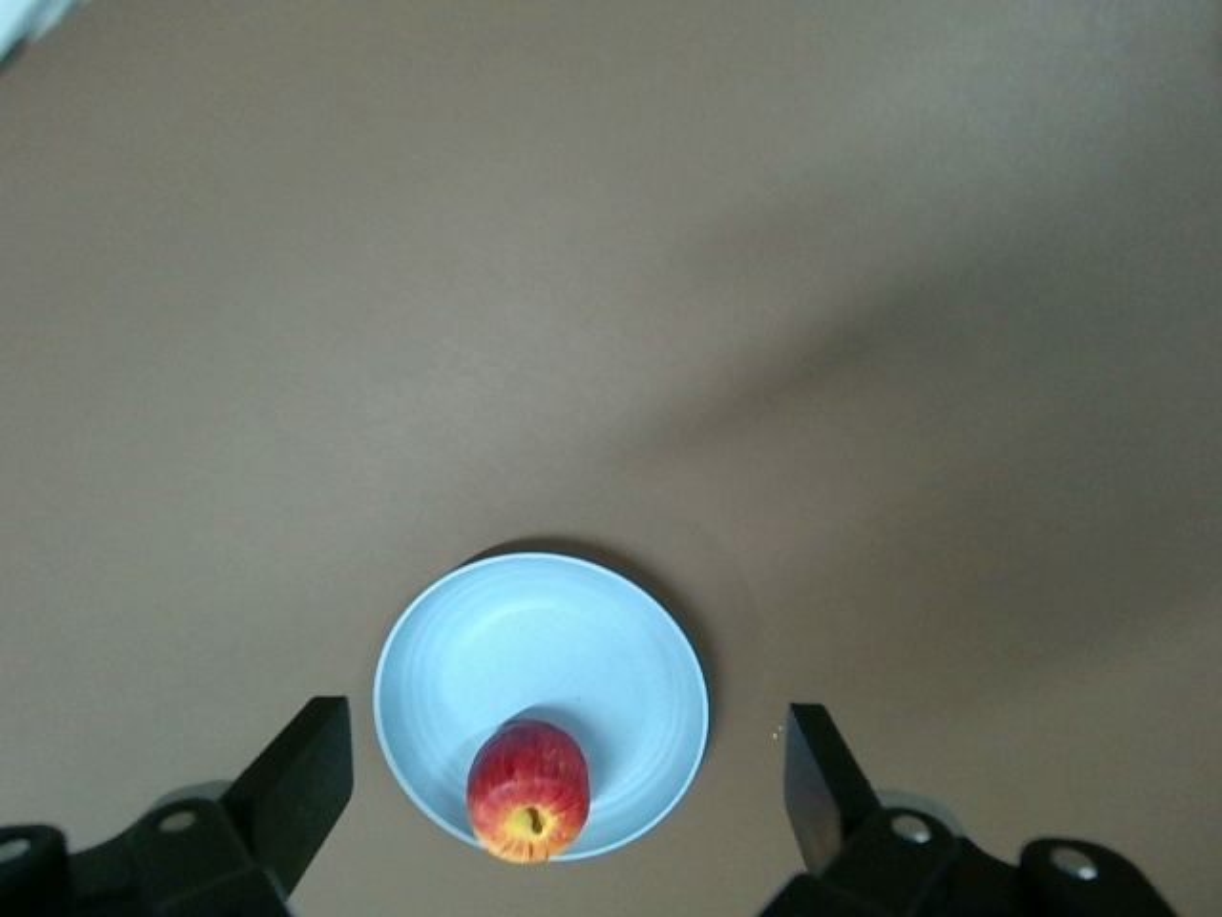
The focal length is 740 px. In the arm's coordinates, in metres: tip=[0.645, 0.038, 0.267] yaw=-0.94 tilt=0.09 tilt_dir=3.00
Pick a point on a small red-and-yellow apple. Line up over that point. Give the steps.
Small red-and-yellow apple: at (527, 782)
Spot straight below the gripper: (627, 503)
Offset right in the image ≈ -0.055 m
Offset up in the image ≈ -0.145 m
Image right, in the arm's axes = (cos(yaw), sin(yaw)) = (cos(-0.94), sin(-0.94)) = (0.590, -0.808)
Image up, in the arm's axes = (-sin(yaw), cos(yaw)) = (0.808, 0.590)
Move = offset right · image right + offset up · image up = -0.055 · (0.590, -0.808) + (-0.145) · (0.808, 0.590) = (-0.150, -0.041) m
Goal = tip + move = (0.645, 0.038) + (-0.150, -0.041) = (0.495, -0.003) m
Distance to move = √((-0.150)² + (-0.041)²) = 0.156 m
Lined up to begin with (within 0.02 m)? 0.156 ≥ 0.02, so no
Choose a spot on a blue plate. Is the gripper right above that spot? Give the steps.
Blue plate: at (520, 635)
Spot straight below the gripper: (627, 503)
Offset right in the image ≈ -0.067 m
Offset up in the image ≈ -0.080 m
Image right, in the arm's axes = (cos(yaw), sin(yaw)) = (cos(-0.94), sin(-0.94)) = (0.590, -0.808)
Image up, in the arm's axes = (-sin(yaw), cos(yaw)) = (0.808, 0.590)
Move = offset right · image right + offset up · image up = -0.067 · (0.590, -0.808) + (-0.080) · (0.808, 0.590) = (-0.104, 0.007) m
Goal = tip + move = (0.645, 0.038) + (-0.104, 0.007) = (0.541, 0.045) m
Distance to move = √((-0.104)² + 0.007²) = 0.104 m
Lined up (within 0.02 m)? 0.104 ≥ 0.02, so no
